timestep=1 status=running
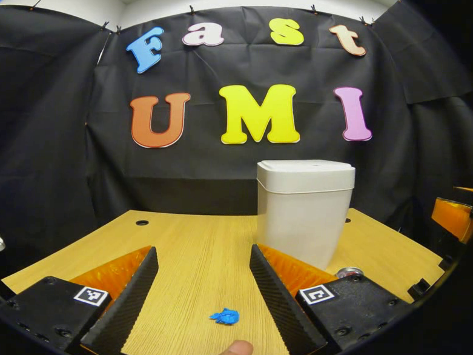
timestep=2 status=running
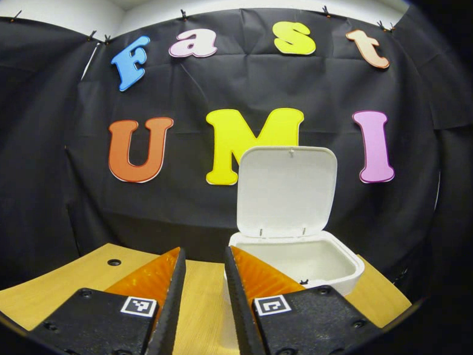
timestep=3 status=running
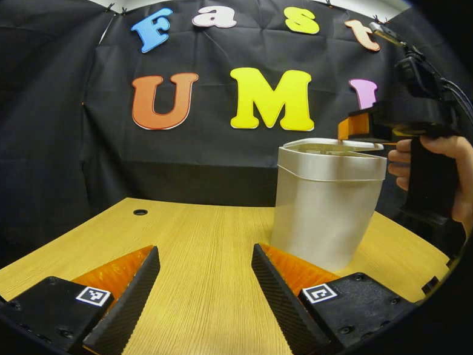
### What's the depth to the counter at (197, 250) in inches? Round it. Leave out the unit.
17

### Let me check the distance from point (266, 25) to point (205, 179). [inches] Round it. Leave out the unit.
34

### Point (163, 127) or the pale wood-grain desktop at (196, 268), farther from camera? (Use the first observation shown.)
point (163, 127)

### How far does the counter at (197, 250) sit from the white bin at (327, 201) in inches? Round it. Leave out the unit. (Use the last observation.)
12

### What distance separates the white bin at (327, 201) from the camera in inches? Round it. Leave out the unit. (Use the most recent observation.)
11

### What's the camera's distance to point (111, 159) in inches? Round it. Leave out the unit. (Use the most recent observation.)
28

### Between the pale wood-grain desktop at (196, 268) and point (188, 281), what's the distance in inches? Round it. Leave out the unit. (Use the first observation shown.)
2

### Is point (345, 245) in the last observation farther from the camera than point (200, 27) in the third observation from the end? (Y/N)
N.

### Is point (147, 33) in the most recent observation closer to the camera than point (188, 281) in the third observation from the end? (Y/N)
N.

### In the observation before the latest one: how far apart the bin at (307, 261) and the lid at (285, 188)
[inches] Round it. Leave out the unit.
7

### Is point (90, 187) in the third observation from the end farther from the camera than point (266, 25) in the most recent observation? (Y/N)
Y.

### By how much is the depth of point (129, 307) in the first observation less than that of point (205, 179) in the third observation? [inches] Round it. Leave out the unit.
26

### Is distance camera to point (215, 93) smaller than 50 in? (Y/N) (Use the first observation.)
Y.

